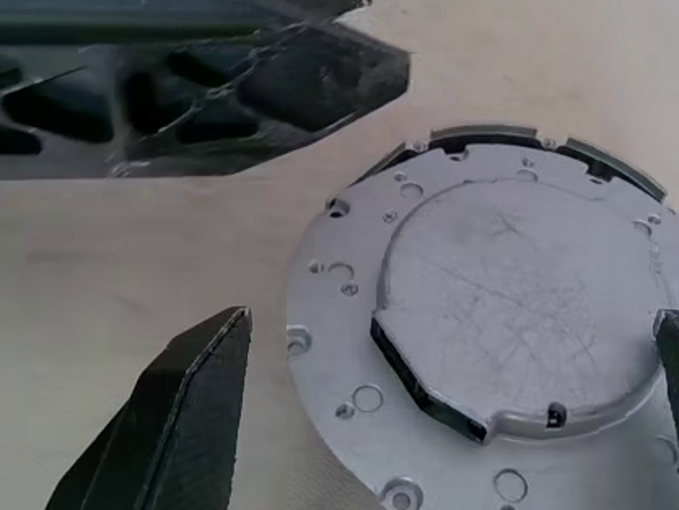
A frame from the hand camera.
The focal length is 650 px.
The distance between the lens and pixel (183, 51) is 0.077 m.
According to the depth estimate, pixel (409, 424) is 0.097 m from the camera.
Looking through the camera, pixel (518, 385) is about 0.094 m away.
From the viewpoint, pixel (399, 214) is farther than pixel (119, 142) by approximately 0.030 m.
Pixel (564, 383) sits 0.094 m from the camera.
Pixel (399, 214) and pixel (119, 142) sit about 0.051 m from each other.
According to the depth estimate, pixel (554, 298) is 0.103 m from the camera.
